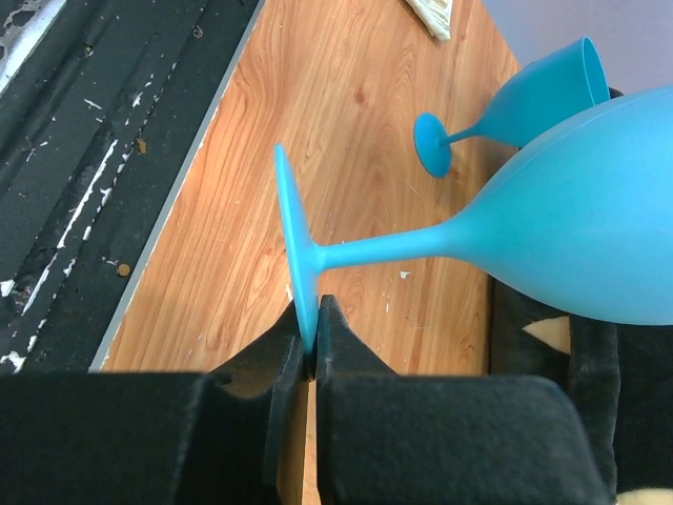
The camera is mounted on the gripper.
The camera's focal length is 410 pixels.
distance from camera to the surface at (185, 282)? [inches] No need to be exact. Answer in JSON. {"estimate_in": 10}
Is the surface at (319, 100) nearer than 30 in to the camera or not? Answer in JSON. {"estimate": true}
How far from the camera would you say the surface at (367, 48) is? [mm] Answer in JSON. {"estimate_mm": 404}
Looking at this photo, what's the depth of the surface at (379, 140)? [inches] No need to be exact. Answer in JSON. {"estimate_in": 16}
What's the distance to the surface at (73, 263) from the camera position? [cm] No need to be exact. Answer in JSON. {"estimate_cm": 21}
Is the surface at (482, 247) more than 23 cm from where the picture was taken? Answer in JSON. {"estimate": false}
